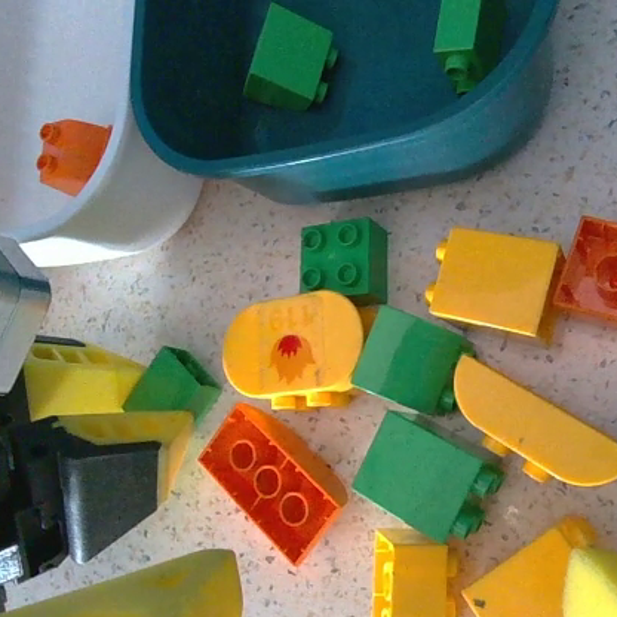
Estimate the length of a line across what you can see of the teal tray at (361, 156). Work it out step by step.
Real size: about 15.5 cm
Edge pixels: (132, 101), (546, 101)
Apparent size = 546 - 132 = 414 px
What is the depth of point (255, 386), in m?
0.227
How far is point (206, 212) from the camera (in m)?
0.289
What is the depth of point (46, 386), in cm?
24.4
